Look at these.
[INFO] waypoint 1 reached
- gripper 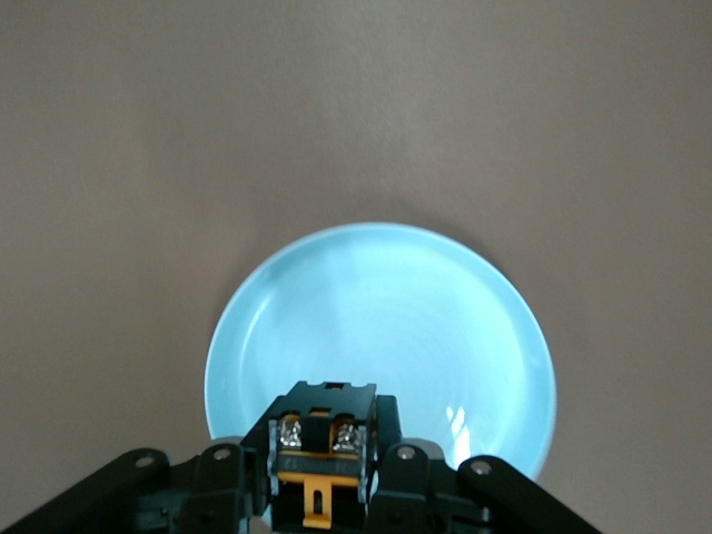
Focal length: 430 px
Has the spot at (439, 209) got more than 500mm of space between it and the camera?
no
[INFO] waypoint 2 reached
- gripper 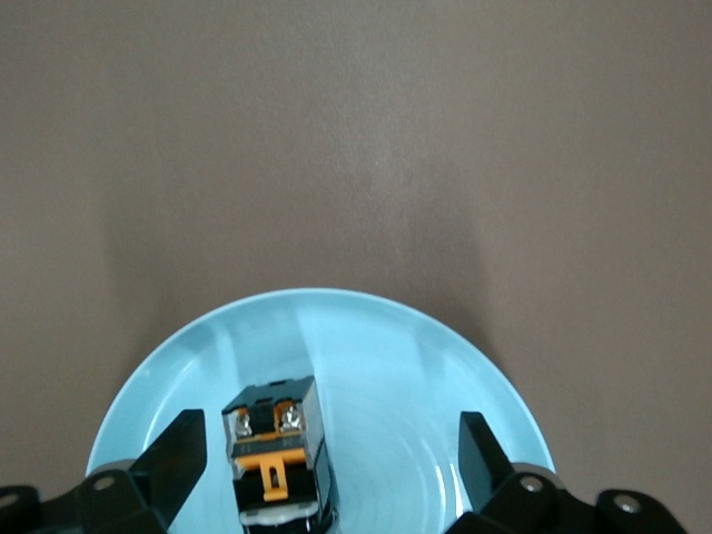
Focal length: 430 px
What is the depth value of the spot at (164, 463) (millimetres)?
roughly 120mm
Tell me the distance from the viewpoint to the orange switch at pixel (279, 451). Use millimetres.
roughly 149mm
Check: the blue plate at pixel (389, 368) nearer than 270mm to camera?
yes
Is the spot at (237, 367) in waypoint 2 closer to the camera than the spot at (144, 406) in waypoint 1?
yes
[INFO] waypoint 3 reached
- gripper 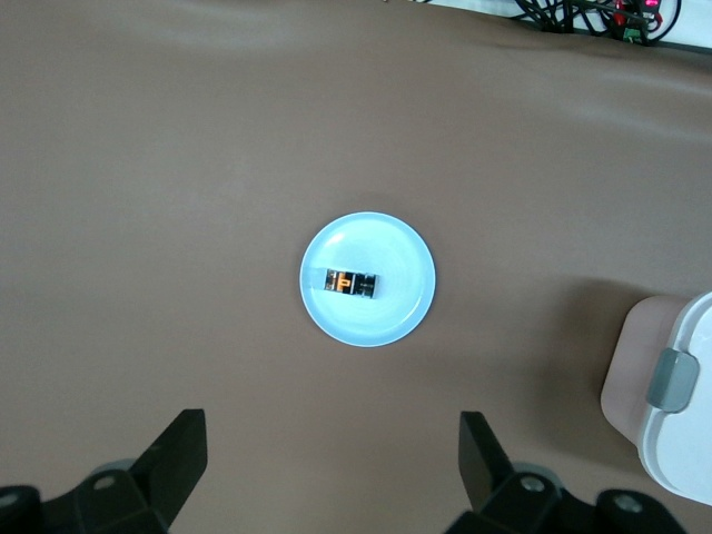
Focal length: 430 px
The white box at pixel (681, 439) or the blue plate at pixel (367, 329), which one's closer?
the white box
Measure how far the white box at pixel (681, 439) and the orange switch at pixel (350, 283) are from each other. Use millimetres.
roughly 410mm
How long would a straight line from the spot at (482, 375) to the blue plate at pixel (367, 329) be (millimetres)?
roughly 177mm
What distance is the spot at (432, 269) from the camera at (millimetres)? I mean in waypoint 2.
roughly 181mm
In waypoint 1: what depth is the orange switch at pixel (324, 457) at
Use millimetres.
roughly 126mm
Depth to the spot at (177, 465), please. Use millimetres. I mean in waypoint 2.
roughly 130mm
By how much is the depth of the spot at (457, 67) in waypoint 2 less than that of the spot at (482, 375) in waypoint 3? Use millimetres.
435mm
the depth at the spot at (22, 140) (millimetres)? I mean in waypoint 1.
roughly 243mm
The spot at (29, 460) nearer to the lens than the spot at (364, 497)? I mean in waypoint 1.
no
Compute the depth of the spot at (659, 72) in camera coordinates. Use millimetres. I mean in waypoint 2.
roughly 176mm
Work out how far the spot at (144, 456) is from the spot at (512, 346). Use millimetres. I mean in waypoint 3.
roughly 569mm
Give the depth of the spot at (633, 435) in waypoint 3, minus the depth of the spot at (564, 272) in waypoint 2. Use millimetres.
334mm
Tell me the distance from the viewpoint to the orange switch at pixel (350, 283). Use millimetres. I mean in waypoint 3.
roughly 575mm
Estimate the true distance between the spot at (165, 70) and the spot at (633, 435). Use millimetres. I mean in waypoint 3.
roughly 778mm
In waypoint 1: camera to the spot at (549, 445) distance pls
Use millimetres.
roughly 226mm
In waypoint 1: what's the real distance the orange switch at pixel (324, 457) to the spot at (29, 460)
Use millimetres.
roughly 244mm
